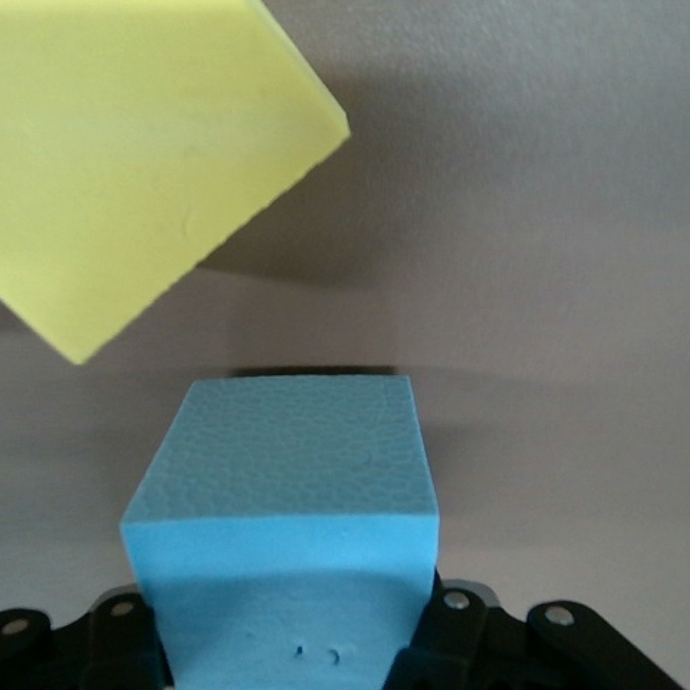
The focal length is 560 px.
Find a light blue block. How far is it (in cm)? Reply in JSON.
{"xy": [282, 523], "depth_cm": 10.1}
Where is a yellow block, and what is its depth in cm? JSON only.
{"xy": [81, 144], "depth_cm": 7.9}
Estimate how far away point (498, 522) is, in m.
0.18
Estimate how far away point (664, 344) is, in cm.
15.4
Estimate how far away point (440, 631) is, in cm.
10.2
